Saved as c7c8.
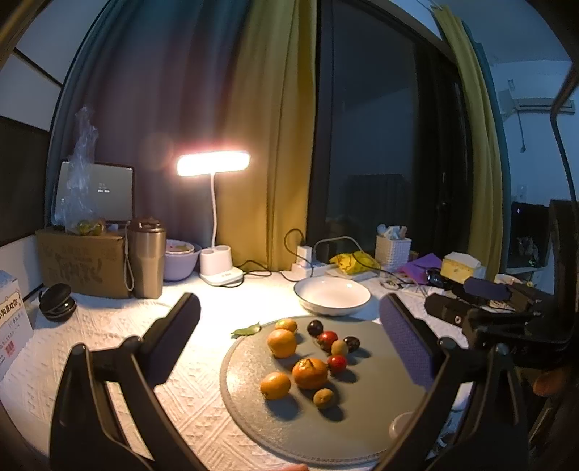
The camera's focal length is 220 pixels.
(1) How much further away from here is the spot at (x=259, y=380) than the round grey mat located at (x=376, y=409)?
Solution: About 5.3 centimeters.
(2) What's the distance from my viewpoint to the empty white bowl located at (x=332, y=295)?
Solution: Roughly 51.0 centimeters from the viewpoint.
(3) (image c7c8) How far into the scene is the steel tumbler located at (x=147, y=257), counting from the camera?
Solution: About 37.0 centimeters.
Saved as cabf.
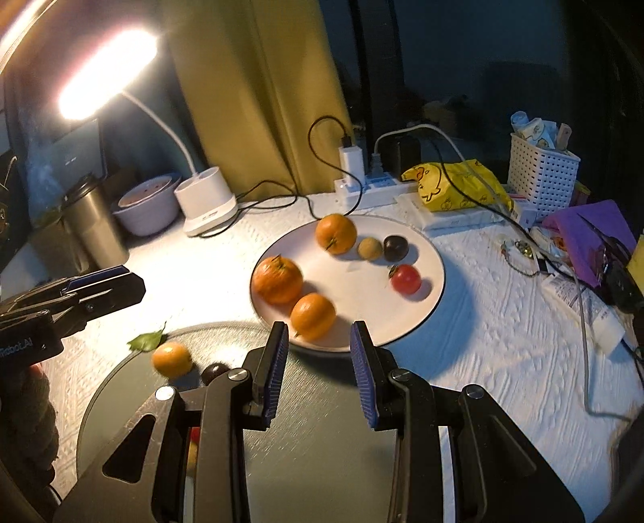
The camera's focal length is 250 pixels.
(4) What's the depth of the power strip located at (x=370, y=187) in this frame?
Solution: That's 35.3 centimeters.
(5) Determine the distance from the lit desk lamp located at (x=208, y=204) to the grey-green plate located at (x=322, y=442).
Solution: Best guess: 39.1 centimeters.
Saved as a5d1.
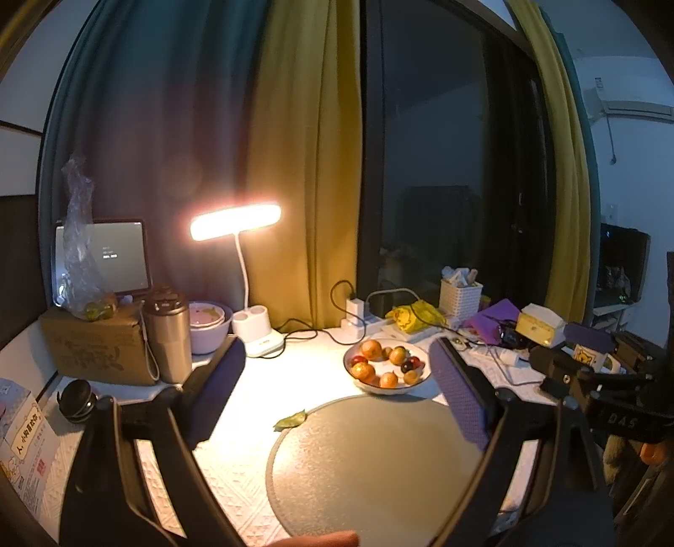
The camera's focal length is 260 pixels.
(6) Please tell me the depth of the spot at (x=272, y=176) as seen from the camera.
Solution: The camera is 49.6 centimeters from the spot at (x=272, y=176).
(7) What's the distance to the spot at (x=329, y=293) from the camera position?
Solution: Roughly 64.8 centimeters.
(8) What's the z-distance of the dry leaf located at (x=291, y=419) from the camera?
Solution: The camera is 34.6 centimeters from the dry leaf located at (x=291, y=419).
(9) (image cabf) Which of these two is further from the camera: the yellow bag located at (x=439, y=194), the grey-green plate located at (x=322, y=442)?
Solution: The yellow bag, I'd say.
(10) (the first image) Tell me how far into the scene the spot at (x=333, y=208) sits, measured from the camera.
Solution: It's 78.9 centimeters away.
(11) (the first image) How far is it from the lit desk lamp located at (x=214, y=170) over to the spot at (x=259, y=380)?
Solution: They're about 39.8 centimeters apart.
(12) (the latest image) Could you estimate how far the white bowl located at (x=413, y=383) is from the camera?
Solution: It's 42.8 centimeters away.
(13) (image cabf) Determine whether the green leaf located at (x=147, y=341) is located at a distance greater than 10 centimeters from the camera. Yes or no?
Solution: Yes
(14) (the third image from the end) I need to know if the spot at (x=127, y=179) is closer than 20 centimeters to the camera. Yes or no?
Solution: No
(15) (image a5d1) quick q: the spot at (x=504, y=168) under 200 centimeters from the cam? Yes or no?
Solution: Yes
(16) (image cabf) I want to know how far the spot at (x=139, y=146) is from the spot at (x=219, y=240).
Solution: Roughly 33.2 centimeters in a straight line.
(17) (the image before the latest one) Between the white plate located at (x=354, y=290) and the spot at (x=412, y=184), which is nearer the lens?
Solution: The white plate located at (x=354, y=290) is the nearer one.
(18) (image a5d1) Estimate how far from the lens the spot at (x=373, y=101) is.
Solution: About 61.6 centimeters.
